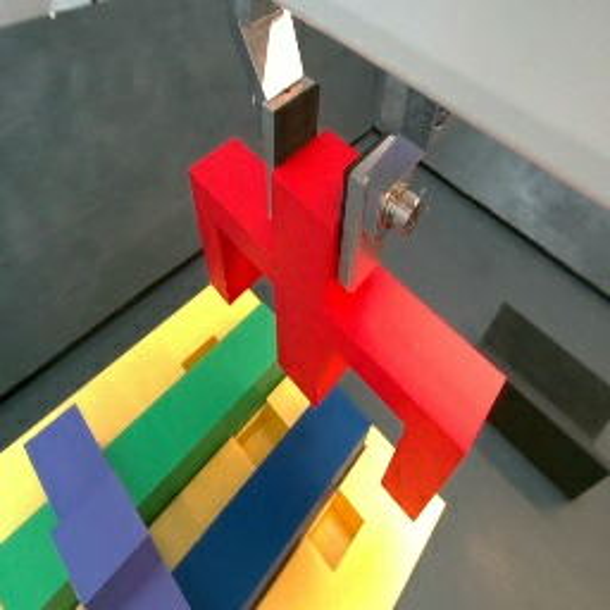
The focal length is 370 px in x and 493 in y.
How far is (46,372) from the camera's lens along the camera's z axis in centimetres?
33.8

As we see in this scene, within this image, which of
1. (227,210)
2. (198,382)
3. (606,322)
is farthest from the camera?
(606,322)

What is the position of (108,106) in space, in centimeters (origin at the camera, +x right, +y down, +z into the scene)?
(-18.7, -14.9, 36.4)

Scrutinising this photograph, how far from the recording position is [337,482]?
25.2 cm

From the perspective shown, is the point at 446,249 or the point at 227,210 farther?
the point at 446,249

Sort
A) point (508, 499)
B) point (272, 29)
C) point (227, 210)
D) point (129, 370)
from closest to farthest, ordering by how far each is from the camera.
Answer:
point (272, 29), point (227, 210), point (129, 370), point (508, 499)

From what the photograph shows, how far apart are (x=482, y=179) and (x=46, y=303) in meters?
0.538

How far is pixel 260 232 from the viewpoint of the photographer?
0.586 ft

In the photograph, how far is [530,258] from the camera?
0.484m

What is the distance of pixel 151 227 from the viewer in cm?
38.9

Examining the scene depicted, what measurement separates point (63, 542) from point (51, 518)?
0.200 ft

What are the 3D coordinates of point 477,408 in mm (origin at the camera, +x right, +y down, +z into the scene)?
(67, 28, 137)

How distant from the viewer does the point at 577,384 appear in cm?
35.4

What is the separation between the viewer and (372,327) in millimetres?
154

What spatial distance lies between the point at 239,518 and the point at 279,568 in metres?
0.042

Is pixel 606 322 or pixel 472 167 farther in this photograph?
pixel 472 167

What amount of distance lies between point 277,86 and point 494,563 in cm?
31.0

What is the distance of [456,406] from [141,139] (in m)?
0.366

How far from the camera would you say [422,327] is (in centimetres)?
15.4

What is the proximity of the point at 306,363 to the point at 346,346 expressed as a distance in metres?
0.043

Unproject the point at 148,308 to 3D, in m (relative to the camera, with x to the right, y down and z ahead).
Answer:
(-0.154, 0.001, 0.386)

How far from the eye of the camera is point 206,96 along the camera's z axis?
0.425 meters

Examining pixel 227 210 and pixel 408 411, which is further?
pixel 227 210
